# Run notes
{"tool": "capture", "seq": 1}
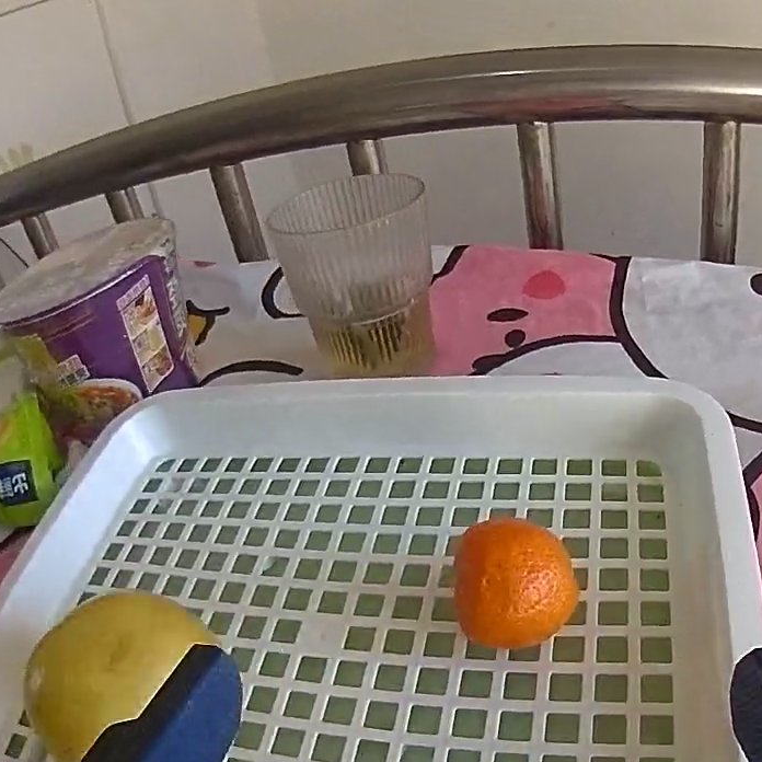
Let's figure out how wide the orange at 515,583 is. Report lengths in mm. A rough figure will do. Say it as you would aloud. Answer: Forty-two millimetres.
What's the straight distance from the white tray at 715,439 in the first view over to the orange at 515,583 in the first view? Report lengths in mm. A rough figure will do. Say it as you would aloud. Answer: One hundred thirteen millimetres.
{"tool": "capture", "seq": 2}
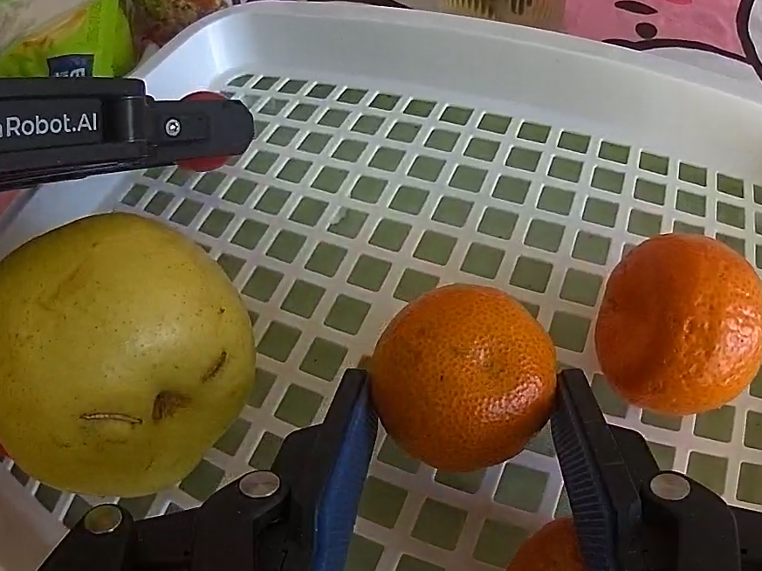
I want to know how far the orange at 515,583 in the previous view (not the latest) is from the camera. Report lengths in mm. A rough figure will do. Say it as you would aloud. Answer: Two hundred twelve millimetres.
